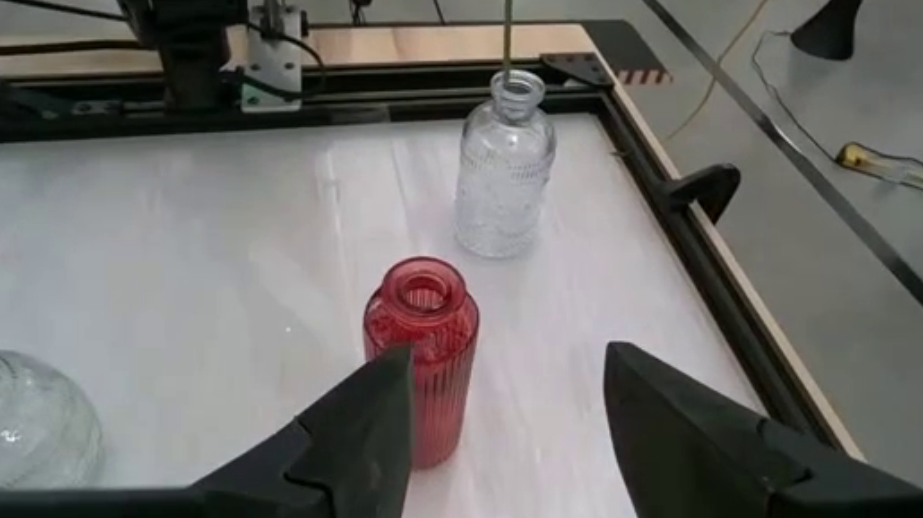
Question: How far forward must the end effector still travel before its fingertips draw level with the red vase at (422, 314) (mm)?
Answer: 128 mm

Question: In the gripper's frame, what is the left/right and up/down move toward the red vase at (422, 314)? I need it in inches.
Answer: left: 1.0 in; down: 1.9 in

